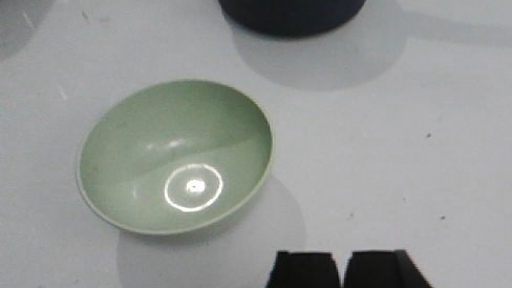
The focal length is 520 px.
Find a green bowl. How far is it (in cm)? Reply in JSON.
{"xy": [178, 155], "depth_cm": 43.5}
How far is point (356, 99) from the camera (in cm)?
47.4
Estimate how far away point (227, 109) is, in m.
0.419
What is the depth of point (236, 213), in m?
0.358
